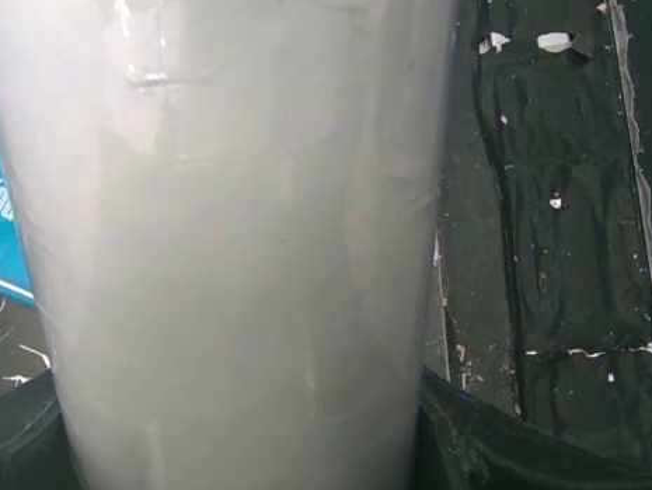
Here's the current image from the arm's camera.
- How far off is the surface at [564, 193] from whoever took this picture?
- 33.0 centimetres.
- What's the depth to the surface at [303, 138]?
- 6.6 centimetres.
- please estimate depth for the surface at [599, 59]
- 34.4 centimetres.
